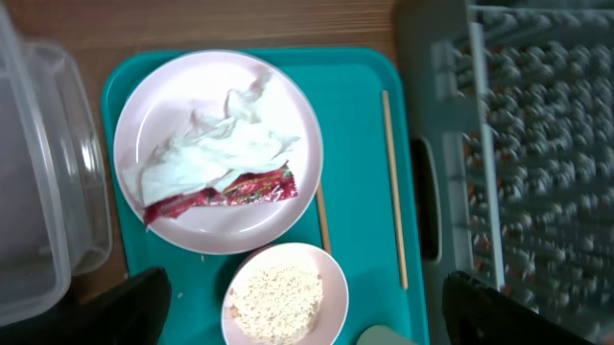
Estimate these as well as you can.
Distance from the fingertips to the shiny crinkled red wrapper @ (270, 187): 20.5 centimetres.
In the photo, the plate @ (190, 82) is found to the left of the gripper.
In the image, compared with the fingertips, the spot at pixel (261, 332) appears lower.
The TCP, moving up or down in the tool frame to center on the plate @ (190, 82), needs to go 2.2 centimetres up.
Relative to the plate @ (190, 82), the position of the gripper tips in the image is lower.
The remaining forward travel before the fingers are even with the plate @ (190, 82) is 21.8 centimetres.
